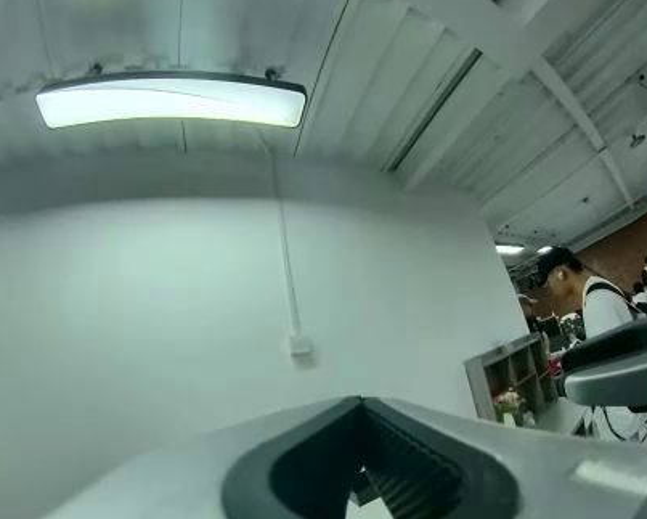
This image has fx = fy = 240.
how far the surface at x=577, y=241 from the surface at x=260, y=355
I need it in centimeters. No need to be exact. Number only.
692
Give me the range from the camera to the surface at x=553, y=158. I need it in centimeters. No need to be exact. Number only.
179
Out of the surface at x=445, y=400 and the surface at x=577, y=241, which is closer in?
surface at x=445, y=400
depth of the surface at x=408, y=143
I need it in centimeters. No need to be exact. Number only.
166
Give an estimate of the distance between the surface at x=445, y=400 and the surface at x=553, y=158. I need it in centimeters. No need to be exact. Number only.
264
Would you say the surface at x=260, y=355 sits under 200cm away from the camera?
Yep
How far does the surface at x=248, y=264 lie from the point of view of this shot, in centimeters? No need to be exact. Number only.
121
